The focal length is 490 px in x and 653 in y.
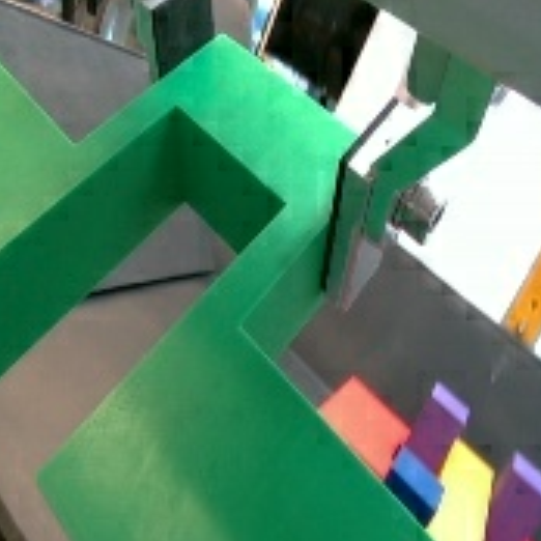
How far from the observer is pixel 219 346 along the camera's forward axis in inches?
3.96

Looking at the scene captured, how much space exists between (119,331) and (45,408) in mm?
118

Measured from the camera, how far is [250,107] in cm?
14.3

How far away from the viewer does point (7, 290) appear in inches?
4.60

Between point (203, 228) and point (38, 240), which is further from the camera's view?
point (203, 228)

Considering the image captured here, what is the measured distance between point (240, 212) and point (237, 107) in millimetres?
23

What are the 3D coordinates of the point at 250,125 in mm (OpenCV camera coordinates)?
(-6, -31, 139)

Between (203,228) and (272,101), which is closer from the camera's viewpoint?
(272,101)

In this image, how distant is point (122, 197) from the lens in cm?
13.6

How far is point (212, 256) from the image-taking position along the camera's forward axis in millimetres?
636

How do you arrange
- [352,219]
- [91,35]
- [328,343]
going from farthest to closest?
[328,343]
[91,35]
[352,219]

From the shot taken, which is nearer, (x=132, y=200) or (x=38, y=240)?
(x=38, y=240)

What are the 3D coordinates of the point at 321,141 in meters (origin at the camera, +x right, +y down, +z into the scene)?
(0.014, -0.027, 0.138)

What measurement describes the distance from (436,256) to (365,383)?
1.535 feet

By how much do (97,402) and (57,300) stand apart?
25.0 cm

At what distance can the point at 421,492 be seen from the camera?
276 millimetres

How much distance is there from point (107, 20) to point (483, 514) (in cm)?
153.1

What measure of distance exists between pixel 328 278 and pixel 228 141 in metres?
0.04

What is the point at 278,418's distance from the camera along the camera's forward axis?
0.09 meters

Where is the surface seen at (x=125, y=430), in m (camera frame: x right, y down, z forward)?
(-0.028, 0.023, 0.091)

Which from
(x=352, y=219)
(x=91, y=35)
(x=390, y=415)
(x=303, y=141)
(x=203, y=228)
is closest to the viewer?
(x=352, y=219)

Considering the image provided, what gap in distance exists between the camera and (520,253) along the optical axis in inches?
35.59

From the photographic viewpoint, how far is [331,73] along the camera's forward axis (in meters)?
2.91
